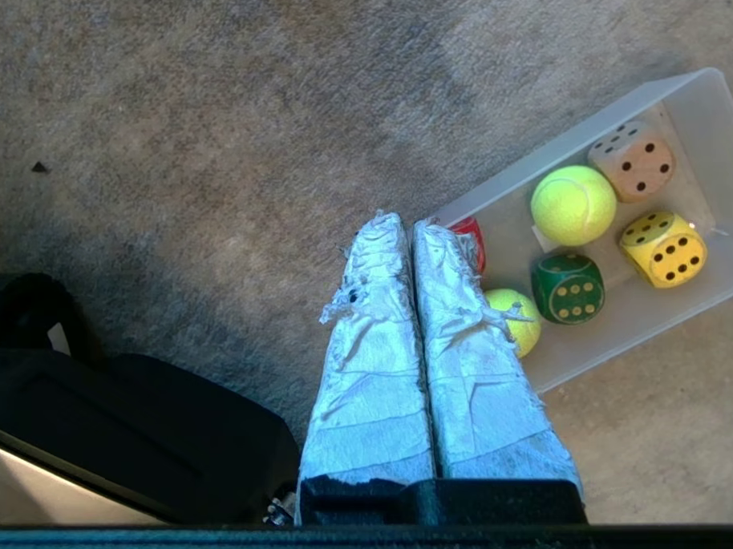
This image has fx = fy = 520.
Prompt: need width of the yellow die at pixel column 663, row 248
Give it in cm. Round it.
Response: 5

Prompt: Distance of the wheel from the lens in cm? Round it.
Response: 41

Prompt: Estimate depth: the yellow die at pixel column 663, row 248. Give it in cm. Round it.
Response: 42

Prompt: How far into the scene is the dark green die at pixel column 567, row 287, counting from the camera in cm? Round it.
Response: 43

